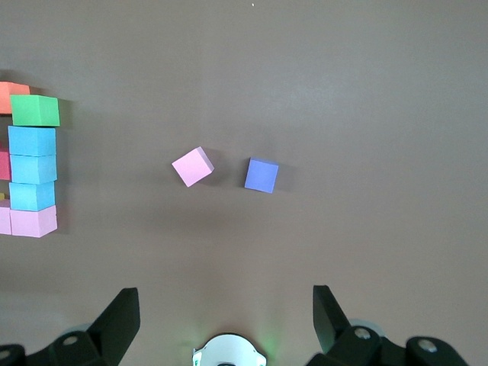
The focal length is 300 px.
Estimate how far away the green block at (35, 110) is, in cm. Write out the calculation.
Real size ~ 6.2 cm
Edges: (35, 95), (35, 126)
Apparent size = 126 - 95 = 31 px
Depth = focal length * real size / apparent size = 300 * 6.2 / 31 = 60.0 cm
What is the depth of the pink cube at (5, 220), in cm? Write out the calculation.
Real size ~ 7.6 cm
Edges: (5, 200), (5, 233)
Apparent size = 233 - 200 = 33 px
Depth = focal length * real size / apparent size = 300 * 7.6 / 33 = 69.1 cm
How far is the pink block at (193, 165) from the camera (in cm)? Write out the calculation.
Real size ~ 6.8 cm
Edges: (180, 175), (207, 157)
Apparent size = sqrt((207 - 180)**2 + (175 - 157)**2) = 32 px
Depth = focal length * real size / apparent size = 300 * 6.8 / 32 = 63.8 cm
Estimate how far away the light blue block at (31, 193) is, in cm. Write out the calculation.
Real size ~ 5.7 cm
Edges: (31, 184), (32, 210)
Apparent size = sqrt((32 - 31)**2 + (210 - 184)**2) = 26 px
Depth = focal length * real size / apparent size = 300 * 5.7 / 26 = 65.8 cm
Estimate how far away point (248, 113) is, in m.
0.65
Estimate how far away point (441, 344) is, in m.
0.09
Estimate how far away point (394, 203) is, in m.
0.67
